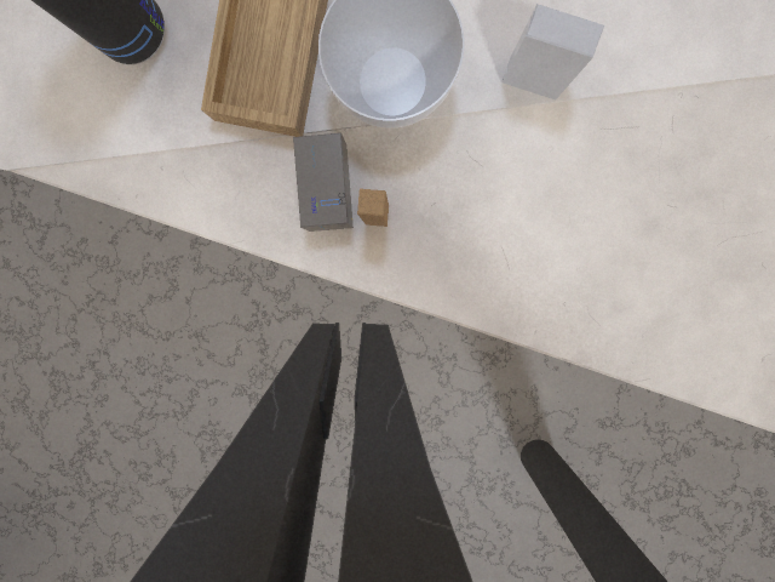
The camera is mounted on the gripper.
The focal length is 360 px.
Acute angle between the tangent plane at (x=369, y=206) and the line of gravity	89°
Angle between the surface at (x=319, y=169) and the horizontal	0°
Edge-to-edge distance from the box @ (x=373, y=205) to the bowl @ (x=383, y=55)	43 mm
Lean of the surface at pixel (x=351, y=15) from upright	19°
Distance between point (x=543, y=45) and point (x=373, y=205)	134 mm
